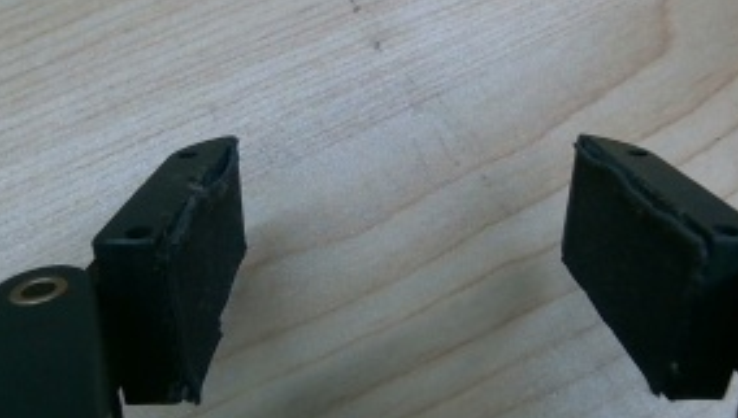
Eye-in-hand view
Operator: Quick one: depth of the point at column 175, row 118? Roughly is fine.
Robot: 119 millimetres from the camera.
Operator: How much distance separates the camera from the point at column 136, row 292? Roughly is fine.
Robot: Around 70 millimetres.
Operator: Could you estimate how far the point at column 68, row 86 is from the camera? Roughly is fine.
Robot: It's about 120 millimetres away.
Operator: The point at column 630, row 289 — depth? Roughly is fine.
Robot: About 85 millimetres.
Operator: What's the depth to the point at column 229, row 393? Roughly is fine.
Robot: 104 millimetres or so.
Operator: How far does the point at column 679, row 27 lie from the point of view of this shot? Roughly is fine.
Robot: That's 135 millimetres.
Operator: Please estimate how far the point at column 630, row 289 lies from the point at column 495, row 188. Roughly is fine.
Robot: About 40 millimetres apart.
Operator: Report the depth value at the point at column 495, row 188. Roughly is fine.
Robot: About 119 millimetres from the camera.
